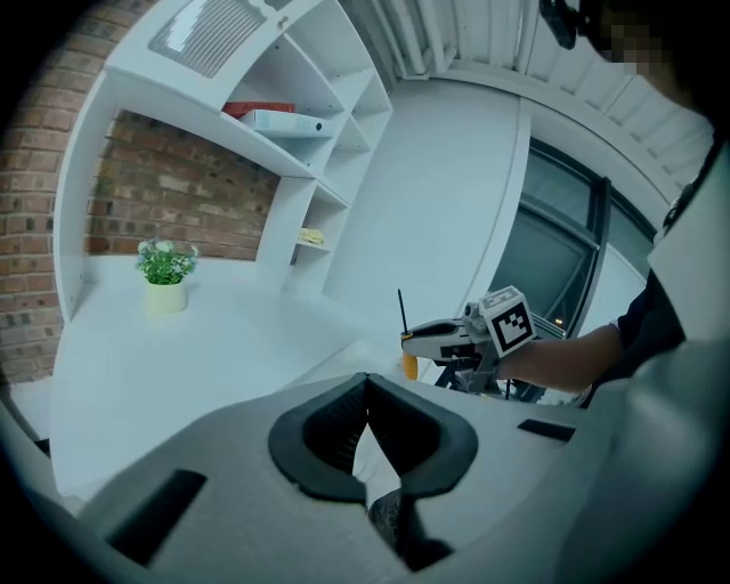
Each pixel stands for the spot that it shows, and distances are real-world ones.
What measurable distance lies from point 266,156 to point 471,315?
74.3 cm

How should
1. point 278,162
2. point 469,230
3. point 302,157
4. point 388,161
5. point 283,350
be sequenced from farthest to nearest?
1. point 388,161
2. point 469,230
3. point 302,157
4. point 278,162
5. point 283,350

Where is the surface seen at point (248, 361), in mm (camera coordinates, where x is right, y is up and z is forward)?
(-264, -162, 329)

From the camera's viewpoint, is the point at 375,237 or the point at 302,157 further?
the point at 375,237

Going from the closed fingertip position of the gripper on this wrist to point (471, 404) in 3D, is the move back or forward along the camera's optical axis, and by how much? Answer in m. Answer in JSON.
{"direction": "back", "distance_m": 0.051}

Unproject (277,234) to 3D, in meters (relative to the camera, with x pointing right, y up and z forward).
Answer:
(-0.372, 0.234, 0.672)

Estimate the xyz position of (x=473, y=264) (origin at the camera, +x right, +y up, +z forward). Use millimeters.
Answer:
(636, 148, 911)

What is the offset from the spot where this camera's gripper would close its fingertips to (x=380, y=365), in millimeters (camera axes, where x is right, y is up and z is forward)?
(60, -290, 626)

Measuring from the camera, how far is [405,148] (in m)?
1.00

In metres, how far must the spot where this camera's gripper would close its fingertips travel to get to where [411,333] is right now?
0.18

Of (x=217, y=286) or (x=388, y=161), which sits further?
(x=388, y=161)

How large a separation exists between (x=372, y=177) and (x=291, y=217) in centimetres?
77.6

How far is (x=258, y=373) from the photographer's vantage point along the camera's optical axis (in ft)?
1.03

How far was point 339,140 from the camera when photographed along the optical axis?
0.75m

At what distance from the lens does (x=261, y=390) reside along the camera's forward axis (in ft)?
0.92

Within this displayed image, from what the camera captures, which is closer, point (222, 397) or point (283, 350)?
point (222, 397)

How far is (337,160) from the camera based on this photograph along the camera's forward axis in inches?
33.11

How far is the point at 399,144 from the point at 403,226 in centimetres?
64.2

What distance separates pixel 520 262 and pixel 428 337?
4.709 ft

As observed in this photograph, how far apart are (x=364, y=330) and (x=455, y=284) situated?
0.62 meters

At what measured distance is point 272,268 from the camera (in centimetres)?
69.1

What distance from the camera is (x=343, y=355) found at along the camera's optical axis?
706 mm

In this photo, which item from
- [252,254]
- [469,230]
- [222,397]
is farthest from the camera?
[469,230]

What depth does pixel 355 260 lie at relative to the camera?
46.53 inches

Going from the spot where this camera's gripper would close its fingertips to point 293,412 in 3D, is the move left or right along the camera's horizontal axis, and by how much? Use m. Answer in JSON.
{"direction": "left", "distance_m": 0.036}

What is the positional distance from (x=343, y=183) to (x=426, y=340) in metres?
0.90

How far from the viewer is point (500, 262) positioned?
1149 mm
